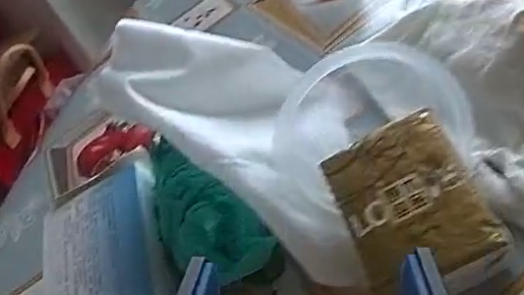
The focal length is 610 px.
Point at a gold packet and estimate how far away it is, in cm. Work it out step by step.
Location: (416, 200)
Edge pixels: (351, 235), (471, 179)
Span in the image = √((471 - 351)² + (235 - 179)²) = 132 px
Physical span ≈ 5.0 cm
Depth = focal length · physical span / span in the image = 610 · 5.0 / 132 = 23.1 cm
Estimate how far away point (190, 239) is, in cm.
27.9
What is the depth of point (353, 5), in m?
0.420
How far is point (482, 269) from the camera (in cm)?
21.1
